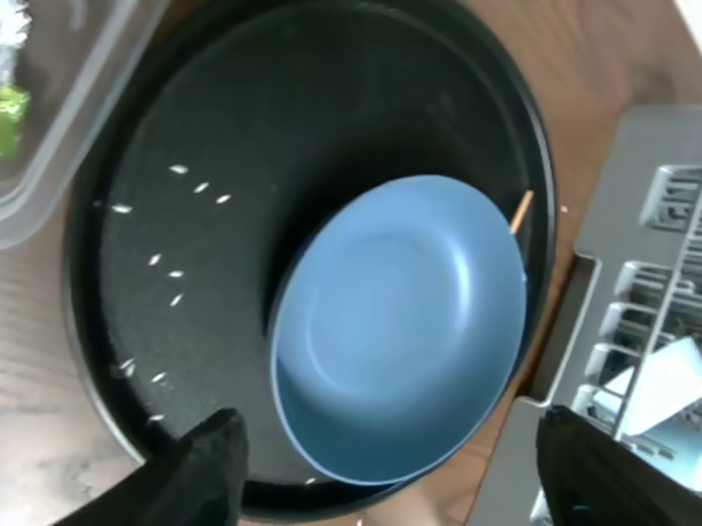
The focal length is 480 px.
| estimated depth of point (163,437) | 11 inches |
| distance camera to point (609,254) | 17 inches |
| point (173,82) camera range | 10 inches |
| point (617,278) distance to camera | 16 inches |
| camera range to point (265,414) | 12 inches |
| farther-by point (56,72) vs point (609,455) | 6 inches |
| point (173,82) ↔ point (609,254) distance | 15 inches |
